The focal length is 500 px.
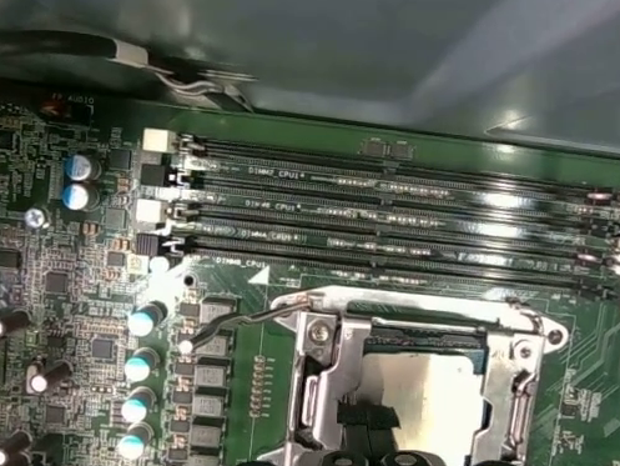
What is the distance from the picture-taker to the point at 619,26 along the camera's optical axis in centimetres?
6.3

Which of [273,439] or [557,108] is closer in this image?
[557,108]

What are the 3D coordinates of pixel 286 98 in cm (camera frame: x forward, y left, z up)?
(15.2, 0.7, 4.1)

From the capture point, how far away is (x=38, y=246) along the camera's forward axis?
0.166 meters

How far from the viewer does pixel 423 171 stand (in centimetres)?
16.2

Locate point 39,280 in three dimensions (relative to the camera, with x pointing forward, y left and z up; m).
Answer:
(0.167, 0.089, -0.016)

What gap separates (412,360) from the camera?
16.2cm

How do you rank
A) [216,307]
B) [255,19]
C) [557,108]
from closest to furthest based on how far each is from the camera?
[255,19]
[557,108]
[216,307]

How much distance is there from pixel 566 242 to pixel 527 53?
104 mm

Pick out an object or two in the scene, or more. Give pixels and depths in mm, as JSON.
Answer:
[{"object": "thin socket lever", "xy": [243, 319], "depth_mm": 166}, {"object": "cpu", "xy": [437, 394], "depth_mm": 163}]

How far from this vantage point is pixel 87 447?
6.78 inches

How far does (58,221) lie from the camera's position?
0.541 ft

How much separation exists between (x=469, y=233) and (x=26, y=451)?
164mm

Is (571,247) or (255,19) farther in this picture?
(571,247)

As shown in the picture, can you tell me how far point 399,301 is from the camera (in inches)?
6.51

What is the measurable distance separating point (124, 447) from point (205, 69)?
0.401ft

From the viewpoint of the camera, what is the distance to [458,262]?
0.539 ft

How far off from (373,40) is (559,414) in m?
0.151
